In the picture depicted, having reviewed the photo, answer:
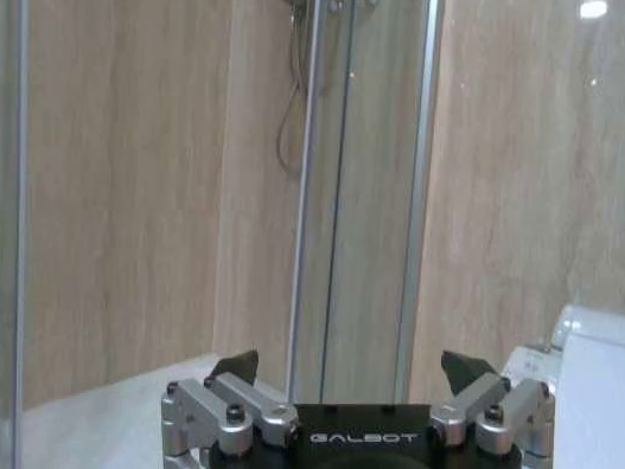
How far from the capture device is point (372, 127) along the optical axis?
116.9cm

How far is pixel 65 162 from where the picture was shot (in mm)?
1170

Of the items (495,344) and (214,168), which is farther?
(214,168)

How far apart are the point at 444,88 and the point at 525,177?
0.278 meters

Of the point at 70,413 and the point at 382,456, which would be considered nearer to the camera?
the point at 382,456

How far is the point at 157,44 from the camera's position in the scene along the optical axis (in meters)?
1.349

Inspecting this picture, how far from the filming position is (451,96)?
101.9cm

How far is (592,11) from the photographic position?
827 mm

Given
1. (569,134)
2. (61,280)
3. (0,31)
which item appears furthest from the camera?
(61,280)

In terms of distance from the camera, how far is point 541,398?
0.484 ft

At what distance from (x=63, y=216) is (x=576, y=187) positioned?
4.522ft

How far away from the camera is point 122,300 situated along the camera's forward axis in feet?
4.409

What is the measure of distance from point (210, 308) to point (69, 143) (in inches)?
26.80

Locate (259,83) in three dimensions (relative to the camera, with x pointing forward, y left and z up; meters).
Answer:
(1.453, 0.196, 0.424)

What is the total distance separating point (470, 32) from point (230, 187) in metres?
0.950

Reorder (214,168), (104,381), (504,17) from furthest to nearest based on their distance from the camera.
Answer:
(214,168)
(104,381)
(504,17)

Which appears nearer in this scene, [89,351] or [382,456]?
[382,456]

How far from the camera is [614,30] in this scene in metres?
0.803

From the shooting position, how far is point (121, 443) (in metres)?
1.173

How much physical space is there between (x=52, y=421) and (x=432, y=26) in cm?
137.3

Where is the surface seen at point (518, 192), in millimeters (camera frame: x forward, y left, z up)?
(920, -507, 78)

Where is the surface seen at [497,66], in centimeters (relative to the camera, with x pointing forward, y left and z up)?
(94.7, -46.7, 31.7)

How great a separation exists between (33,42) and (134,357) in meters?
0.792
